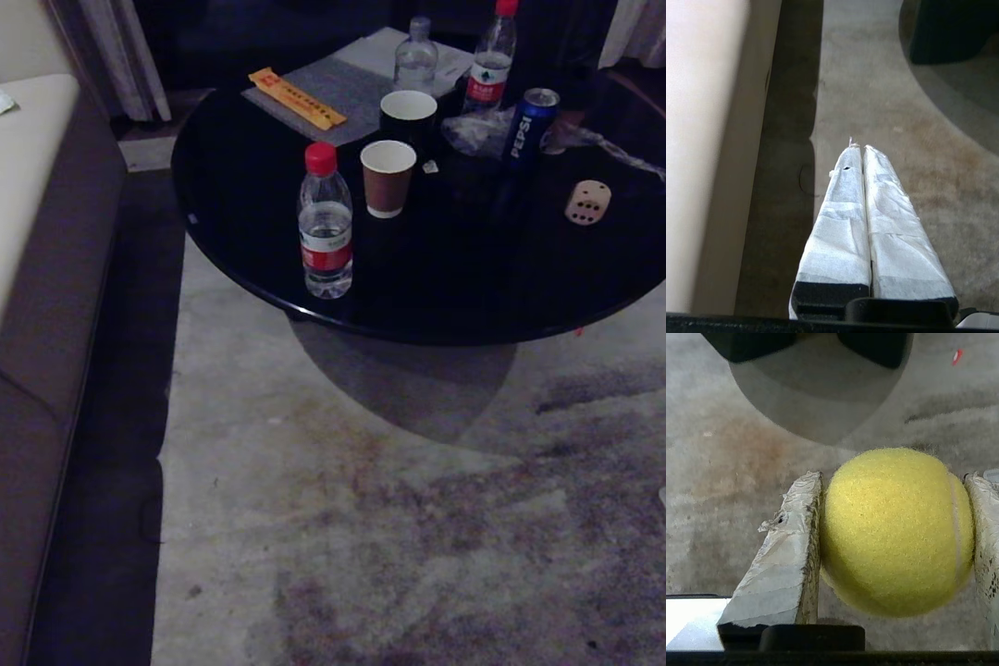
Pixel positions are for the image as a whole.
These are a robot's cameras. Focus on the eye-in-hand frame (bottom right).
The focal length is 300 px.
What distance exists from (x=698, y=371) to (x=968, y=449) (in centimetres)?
88.7

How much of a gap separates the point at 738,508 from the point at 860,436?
37.5 cm

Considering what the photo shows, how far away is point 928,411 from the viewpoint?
0.80 meters

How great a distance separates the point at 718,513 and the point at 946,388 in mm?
713

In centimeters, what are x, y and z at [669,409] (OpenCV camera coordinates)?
(-50.0, -27.9, 98.8)

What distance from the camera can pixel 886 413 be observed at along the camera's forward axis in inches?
32.68

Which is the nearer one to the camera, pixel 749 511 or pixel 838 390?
pixel 749 511

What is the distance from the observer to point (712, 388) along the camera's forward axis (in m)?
0.99

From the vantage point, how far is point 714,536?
79.3cm

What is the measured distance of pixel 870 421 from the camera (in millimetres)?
830

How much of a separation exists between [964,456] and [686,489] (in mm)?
751

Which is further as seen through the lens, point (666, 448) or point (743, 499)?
point (666, 448)

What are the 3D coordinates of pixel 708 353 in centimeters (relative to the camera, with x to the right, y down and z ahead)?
(-41.2, -48.9, 105.2)

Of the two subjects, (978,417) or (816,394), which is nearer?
(978,417)

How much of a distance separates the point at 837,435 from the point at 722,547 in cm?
41.6

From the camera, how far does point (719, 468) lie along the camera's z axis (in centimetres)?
86.8

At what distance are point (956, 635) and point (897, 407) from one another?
602 millimetres

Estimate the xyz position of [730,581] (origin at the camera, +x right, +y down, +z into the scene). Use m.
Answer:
(-0.241, 0.196, 0.741)

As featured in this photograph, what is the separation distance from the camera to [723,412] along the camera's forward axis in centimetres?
94.2

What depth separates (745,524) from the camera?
0.79 meters

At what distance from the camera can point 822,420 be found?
860 mm
